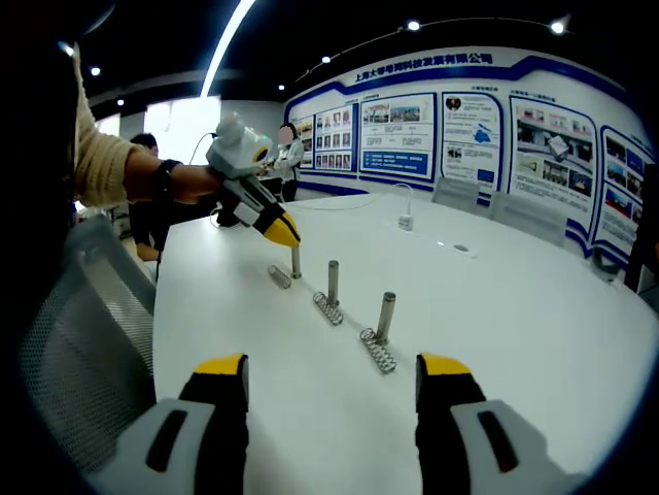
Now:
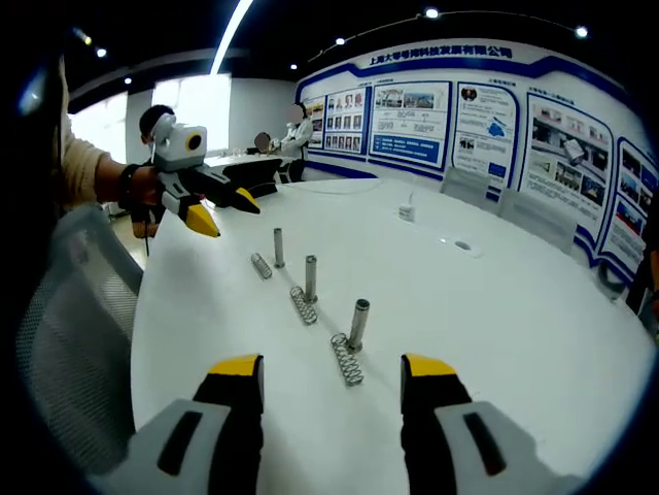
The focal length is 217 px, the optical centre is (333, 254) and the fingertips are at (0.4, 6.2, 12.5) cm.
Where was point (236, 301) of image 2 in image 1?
[259, 310]
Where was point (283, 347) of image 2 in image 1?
[311, 347]
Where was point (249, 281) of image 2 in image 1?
[269, 291]
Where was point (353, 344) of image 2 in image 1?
[381, 338]
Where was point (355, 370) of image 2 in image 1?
[388, 358]
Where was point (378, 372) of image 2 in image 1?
[406, 362]
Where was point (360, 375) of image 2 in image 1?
[394, 362]
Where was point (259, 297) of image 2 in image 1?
[282, 305]
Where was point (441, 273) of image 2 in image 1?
[445, 274]
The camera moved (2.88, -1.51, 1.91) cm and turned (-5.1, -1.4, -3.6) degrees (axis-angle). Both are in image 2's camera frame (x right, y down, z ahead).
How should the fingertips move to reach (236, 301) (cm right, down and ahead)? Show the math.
Match in image 1: (259, 310)
Lens distortion: too large to triangulate
Depth by eye ≈ 23.4 cm
Right of the camera ≈ -11.4 cm
Down from the camera ≈ 5.5 cm
From the fingertips = (right, down, depth) − fingertips = (-11.4, 5.5, 23.4) − (0.4, 6.2, 12.5) = (-11.8, -0.7, 10.9) cm
Would closing now pinch that exact spot? no
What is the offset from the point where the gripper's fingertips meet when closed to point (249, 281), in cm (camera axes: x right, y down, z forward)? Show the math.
Match in image 1: (269, 291)
Lens distortion: too large to triangulate
Depth by eye ≈ 27.1 cm
Right of the camera ≈ -11.0 cm
Down from the camera ≈ 3.5 cm
From the fingertips = (right, down, depth) − fingertips = (-11.0, 3.5, 27.1) − (0.4, 6.2, 12.5) = (-11.4, -2.7, 14.6) cm
Would closing now pinch that exact spot? no
